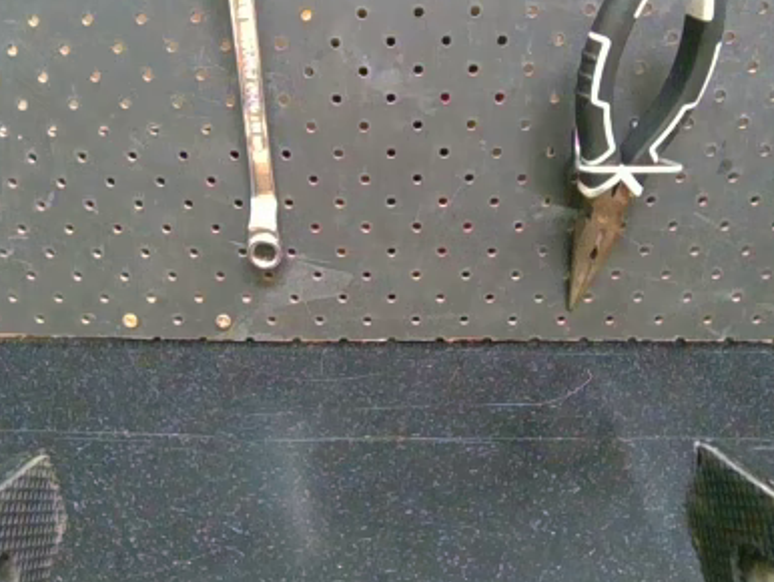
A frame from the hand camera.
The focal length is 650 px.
[request] In end-effector terms, how much left/right and up/down until the tool tip points at the wrench at (x=253, y=77), in cm? Digits only. Use signs: + is right and down.
[reply] (-6.5, -0.9)
[request] The wrench at (x=253, y=77) — how far ahead of the fingertips along the approach axis, in cm? Digits only.
[reply] 23.7
